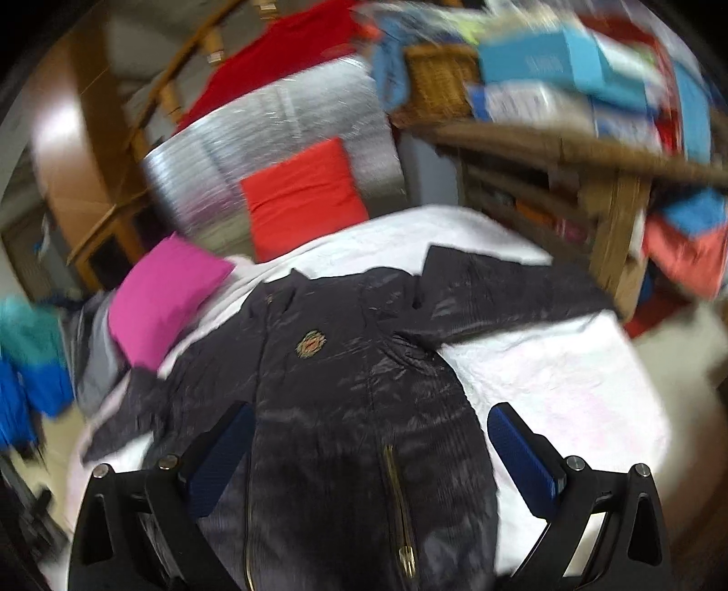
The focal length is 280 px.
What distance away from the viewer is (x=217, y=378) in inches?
16.64

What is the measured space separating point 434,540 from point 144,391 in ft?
1.737

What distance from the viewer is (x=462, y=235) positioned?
0.596 m

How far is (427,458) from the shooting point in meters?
0.243

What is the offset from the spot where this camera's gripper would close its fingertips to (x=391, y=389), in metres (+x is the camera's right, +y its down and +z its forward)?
(0.025, 0.044, 0.186)

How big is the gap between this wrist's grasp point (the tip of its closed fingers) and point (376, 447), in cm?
17.1

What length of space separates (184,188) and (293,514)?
1183 mm

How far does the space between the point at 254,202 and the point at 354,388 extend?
0.867 metres

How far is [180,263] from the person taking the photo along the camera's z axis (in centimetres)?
60.4

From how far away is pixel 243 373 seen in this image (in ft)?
1.338

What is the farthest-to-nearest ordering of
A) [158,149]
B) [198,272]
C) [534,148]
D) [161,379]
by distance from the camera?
[158,149] → [198,272] → [161,379] → [534,148]

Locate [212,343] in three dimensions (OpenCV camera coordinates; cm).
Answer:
(-32.1, 4.8, 50.8)

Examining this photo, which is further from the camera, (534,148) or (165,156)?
(165,156)

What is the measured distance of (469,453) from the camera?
0.758 ft

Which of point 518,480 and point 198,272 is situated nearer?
point 518,480

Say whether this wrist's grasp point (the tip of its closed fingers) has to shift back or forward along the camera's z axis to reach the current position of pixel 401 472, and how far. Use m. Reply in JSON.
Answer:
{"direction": "forward", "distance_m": 0.113}

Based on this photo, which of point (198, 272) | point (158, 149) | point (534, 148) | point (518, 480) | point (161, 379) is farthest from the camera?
point (158, 149)

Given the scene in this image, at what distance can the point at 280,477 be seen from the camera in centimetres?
26.3

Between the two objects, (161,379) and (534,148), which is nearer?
(534,148)

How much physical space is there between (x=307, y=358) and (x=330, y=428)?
0.409 ft

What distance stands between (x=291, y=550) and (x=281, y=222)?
88.4 cm

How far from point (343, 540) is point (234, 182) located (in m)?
1.156

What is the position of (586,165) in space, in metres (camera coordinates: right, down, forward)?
(0.336, -0.239, 0.283)

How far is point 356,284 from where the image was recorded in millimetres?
492

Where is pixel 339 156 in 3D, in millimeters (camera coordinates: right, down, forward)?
(-106, -585, 871)

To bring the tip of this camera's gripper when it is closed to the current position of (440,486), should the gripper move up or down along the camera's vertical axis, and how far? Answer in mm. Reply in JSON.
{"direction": "down", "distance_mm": 116}

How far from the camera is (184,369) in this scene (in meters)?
0.462
